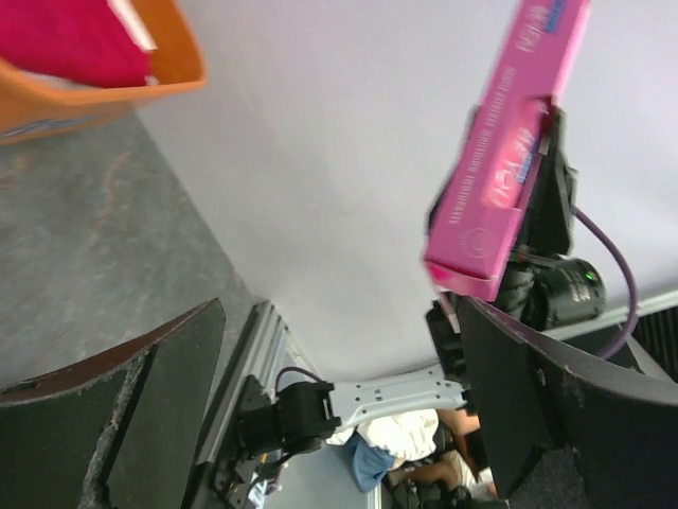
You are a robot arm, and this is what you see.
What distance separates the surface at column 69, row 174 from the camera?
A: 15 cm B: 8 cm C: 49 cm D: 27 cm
C
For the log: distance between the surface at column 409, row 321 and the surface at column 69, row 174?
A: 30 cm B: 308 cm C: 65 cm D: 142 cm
C
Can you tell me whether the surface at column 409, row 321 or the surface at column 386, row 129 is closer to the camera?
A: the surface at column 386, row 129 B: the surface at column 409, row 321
A
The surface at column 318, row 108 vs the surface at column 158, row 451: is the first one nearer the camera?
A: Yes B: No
B
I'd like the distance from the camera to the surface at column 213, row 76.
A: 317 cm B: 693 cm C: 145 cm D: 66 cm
D
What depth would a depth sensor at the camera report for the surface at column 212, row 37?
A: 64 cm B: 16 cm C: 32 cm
A
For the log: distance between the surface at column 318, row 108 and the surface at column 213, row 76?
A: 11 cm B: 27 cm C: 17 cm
C
